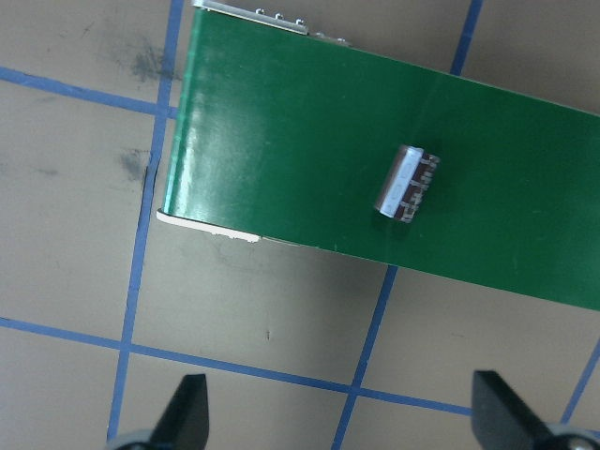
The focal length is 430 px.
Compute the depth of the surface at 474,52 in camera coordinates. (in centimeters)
37.5 centimeters

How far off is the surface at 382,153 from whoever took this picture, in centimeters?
32.6 centimeters

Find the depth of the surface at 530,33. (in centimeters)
37.2 centimeters

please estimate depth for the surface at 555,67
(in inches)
15.0 inches

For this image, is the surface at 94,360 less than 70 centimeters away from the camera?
Yes

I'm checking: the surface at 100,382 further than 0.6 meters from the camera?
No

